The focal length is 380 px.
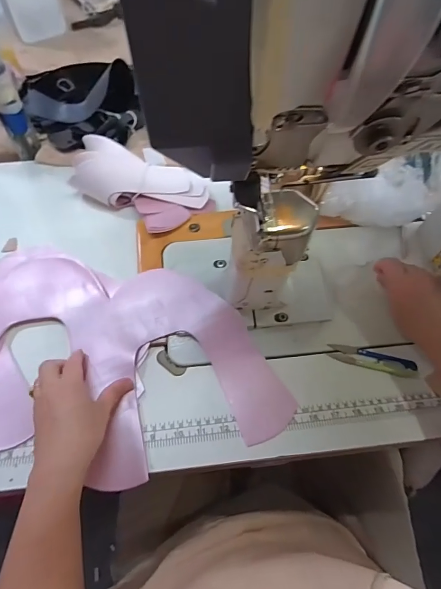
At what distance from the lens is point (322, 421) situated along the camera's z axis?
0.428 meters

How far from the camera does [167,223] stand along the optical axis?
0.544 m

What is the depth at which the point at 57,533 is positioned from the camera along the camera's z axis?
0.332 meters

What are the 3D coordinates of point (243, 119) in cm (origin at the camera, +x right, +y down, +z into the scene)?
(1.2, -8.9, 19.3)

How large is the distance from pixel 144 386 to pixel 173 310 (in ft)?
0.330

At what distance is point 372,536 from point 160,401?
0.341 m

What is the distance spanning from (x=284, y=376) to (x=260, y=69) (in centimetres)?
36.7

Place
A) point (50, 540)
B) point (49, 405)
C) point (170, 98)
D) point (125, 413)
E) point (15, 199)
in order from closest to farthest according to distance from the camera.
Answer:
1. point (170, 98)
2. point (50, 540)
3. point (49, 405)
4. point (125, 413)
5. point (15, 199)

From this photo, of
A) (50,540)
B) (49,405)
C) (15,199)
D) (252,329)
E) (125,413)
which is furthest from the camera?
(15,199)

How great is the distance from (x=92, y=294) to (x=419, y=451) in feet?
1.825

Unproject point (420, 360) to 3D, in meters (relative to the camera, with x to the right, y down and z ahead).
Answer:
(0.245, 0.081, 0.462)

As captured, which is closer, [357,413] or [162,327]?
[357,413]

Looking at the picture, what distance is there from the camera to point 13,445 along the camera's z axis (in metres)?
0.412

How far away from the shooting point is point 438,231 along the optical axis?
0.501m

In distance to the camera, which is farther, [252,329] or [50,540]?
[252,329]

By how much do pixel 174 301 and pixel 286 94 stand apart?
1.102 feet

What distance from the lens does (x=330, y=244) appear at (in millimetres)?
522

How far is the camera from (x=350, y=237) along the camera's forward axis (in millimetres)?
530

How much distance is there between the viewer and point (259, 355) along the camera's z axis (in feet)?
1.510

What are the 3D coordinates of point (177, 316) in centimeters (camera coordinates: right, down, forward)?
(-5.5, 2.8, 48.0)

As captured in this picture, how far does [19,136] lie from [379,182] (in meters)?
0.584

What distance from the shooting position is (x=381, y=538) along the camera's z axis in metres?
0.504
